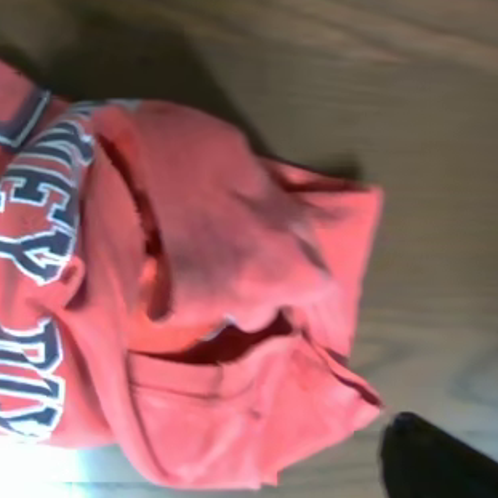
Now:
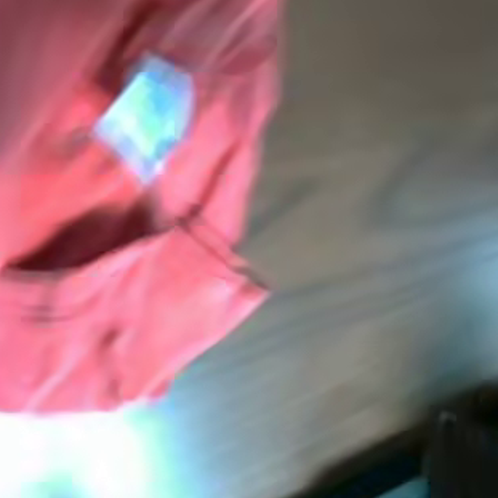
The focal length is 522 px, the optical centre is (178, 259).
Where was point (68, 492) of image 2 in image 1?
out of view
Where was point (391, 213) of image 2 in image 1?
[469, 391]
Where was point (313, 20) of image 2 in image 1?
[442, 222]
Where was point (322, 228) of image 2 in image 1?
[410, 388]
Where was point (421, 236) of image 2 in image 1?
[490, 418]
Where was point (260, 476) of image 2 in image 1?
out of view
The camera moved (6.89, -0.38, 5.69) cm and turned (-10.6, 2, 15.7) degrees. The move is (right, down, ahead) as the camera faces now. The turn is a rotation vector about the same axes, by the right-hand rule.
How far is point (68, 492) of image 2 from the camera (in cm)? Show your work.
In image 1: out of view, so can't triangulate
Depth ~ 28.2 cm
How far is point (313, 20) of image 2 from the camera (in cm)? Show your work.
In image 1: (442, 222)
Lens distortion: small
Without the rotation = (442, 222) rotated by (10.6, -2, -15.7) degrees = (397, 54)
Shift in x = 397 - 313 = 84 px
Pixels from centre = 397 - 178 = 219 px
Depth = (focal length * move right - pixels from centre * move ahead) / shift = (522 * 6.89 - 219 * 5.69) / 84 = (3596.58 - 1246.11) / 84 = 2350.47 / 84 = 28.0 cm
